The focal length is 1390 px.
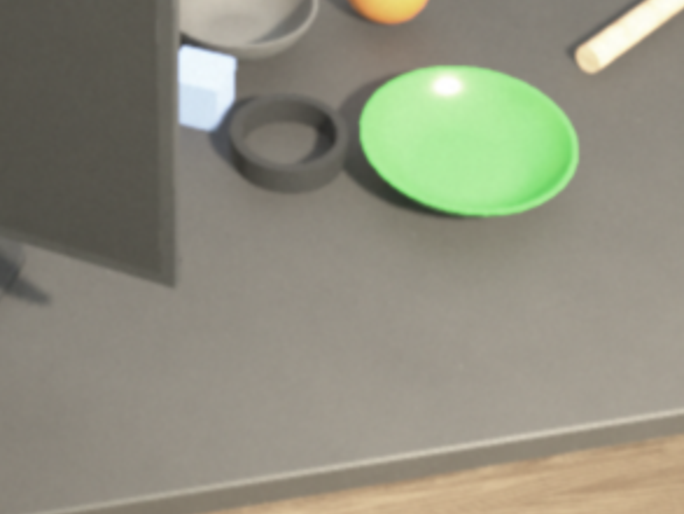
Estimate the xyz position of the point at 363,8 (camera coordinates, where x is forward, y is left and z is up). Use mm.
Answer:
(1203, -18, 217)

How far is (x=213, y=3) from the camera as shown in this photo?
3.996 ft

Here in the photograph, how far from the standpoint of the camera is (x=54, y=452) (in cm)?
89.6

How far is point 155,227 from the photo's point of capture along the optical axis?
81.8cm

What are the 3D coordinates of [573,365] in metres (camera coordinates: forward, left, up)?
(0.976, -0.163, -0.076)

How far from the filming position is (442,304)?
100.6 centimetres

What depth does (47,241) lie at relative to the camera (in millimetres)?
860

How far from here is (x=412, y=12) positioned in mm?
1207

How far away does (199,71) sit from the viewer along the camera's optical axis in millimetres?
1099

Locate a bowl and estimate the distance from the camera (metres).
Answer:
(468,141), 1.126 metres

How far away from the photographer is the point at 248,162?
1.064 m
